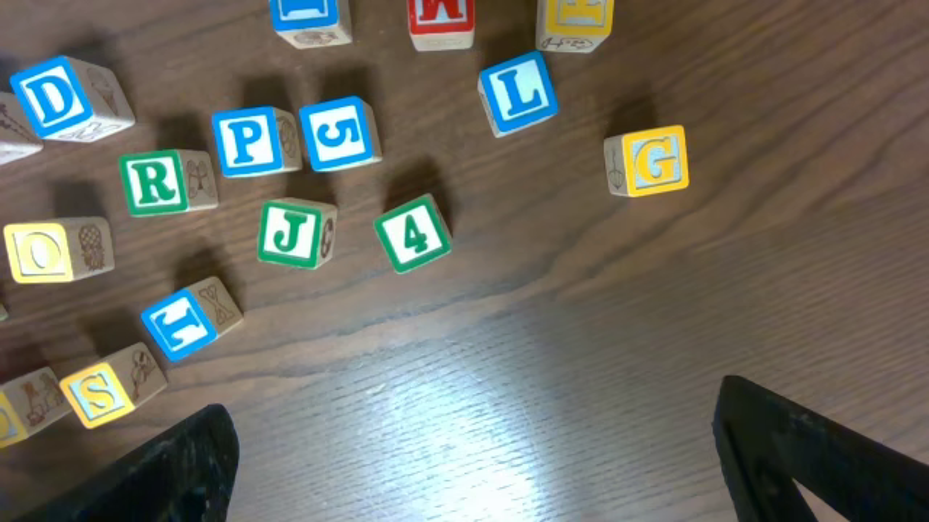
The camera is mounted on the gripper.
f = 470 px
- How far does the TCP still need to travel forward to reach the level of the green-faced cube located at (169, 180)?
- 14.8 centimeters
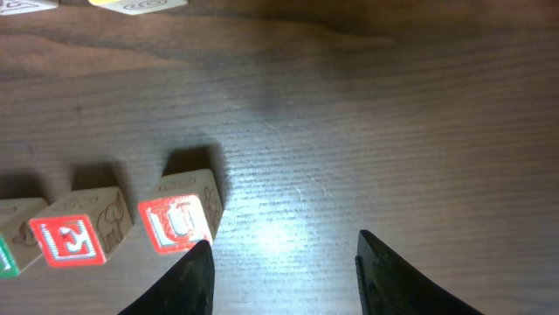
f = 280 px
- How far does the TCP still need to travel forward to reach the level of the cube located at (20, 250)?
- 4.0 centimeters
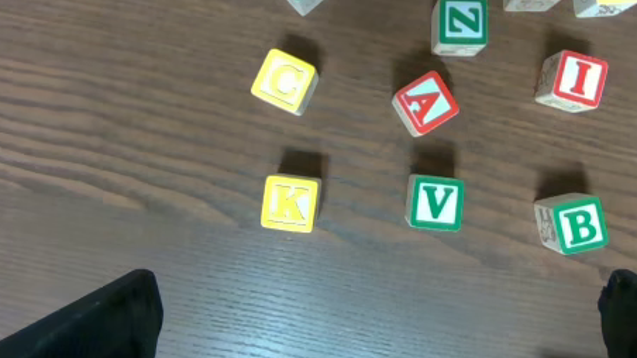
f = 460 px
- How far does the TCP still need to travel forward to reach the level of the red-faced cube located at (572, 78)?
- 19.3 centimeters
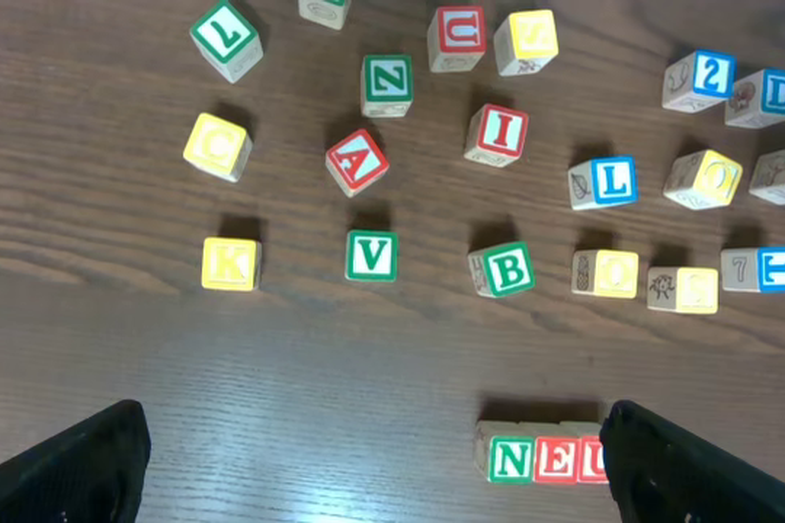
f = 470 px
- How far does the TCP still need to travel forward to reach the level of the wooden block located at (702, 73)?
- 27.0 centimeters
